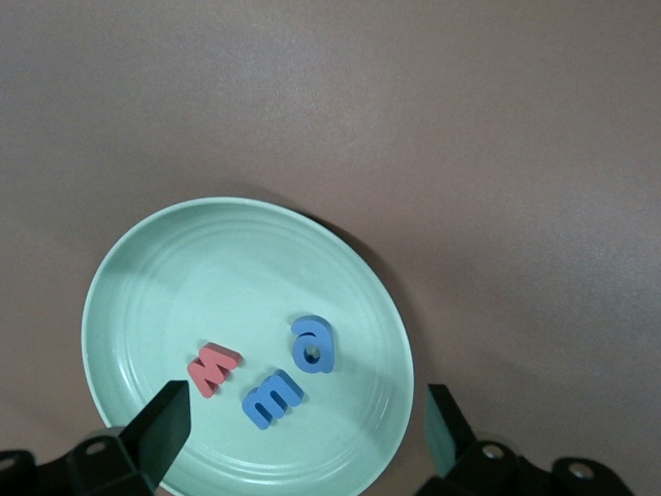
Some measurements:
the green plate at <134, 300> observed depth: 25.3 centimeters
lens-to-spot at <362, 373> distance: 24.0 centimeters
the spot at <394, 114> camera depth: 21.3 centimeters
